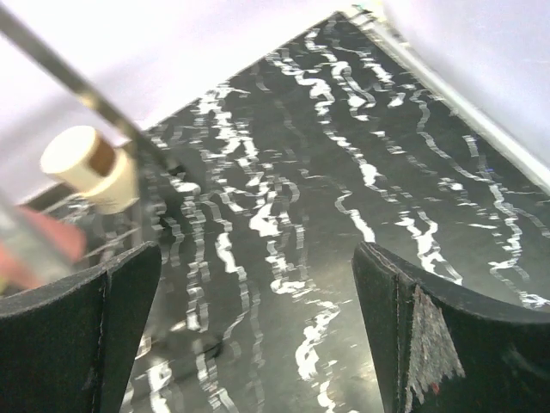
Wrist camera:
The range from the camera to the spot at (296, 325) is 12.1 inches.
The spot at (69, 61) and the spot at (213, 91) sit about 8.2 inches from each other.
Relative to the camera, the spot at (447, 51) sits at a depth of 15.7 inches.
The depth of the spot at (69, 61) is 18.9 inches.
